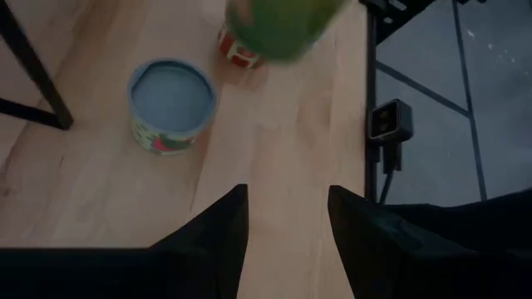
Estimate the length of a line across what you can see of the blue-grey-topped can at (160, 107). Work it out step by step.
Real size ≈ 6.1 cm
Edge pixels: (130, 107), (215, 107)
Size in pixels = 215 − 130 = 85 px
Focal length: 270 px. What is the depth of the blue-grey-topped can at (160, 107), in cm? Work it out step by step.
Depth = focal length × real size / size in pixels = 270 × 6.1 / 85 = 19.4 cm
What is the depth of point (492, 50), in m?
2.769
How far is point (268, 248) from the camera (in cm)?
25.9
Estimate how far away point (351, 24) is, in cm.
41.6
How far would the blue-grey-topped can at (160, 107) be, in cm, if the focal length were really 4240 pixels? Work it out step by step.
Depth = focal length × real size / size in pixels = 4240 × 6.1 / 85 = 304.3 cm
